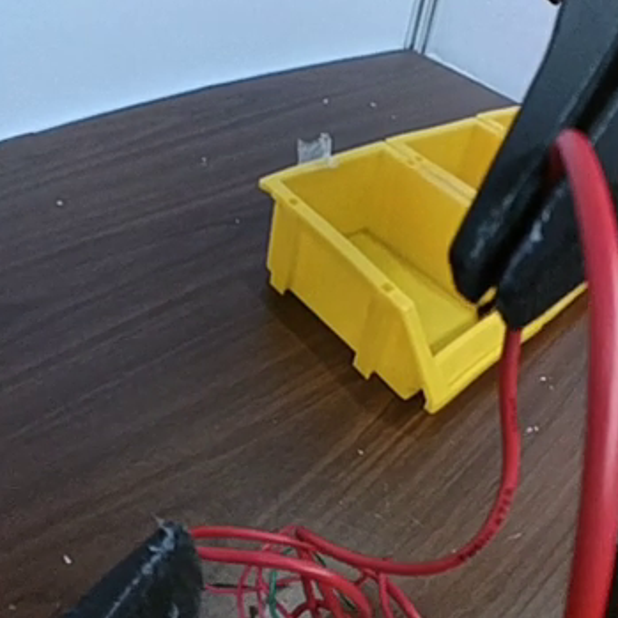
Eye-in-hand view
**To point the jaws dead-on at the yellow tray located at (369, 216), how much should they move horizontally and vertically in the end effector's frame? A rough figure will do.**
left by 2 cm / down by 8 cm

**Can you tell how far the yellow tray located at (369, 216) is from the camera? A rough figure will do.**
48 cm

